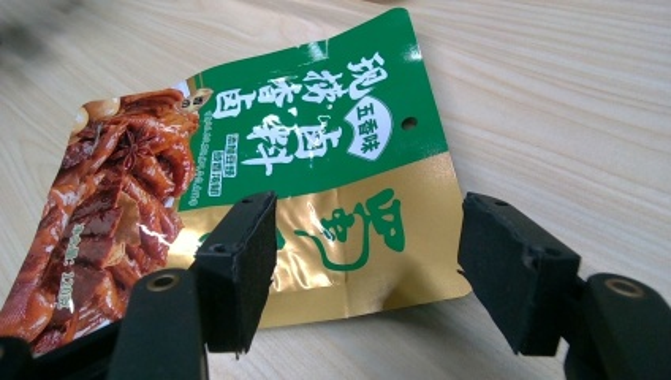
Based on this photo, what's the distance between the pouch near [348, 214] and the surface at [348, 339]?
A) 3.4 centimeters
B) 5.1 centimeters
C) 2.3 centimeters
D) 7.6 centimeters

B

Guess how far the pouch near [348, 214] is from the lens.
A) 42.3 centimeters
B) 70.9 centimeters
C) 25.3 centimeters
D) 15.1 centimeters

D

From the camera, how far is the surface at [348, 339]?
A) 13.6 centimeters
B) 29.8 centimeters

A

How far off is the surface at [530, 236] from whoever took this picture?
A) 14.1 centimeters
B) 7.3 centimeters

B

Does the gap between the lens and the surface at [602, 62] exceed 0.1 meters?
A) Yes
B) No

A

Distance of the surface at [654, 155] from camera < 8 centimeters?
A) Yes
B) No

B

